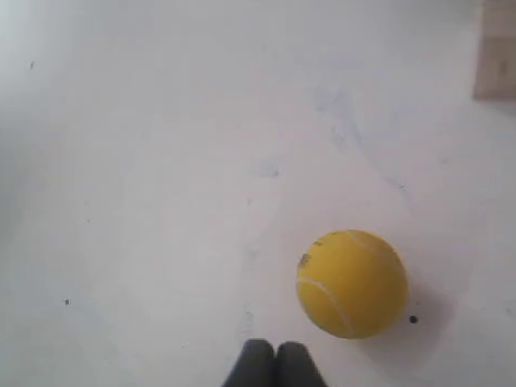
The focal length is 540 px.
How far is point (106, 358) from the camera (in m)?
0.353
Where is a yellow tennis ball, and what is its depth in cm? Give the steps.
Location: (350, 283)
Edges: (297, 284), (407, 284)
Size in pixels = 407 - 297 = 110 px
Physical size ≈ 5.6 cm
Distance = focal length · physical size / size in pixels = 540 · 5.6 / 110 = 27.5 cm
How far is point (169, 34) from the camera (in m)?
0.420
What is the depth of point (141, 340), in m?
0.350
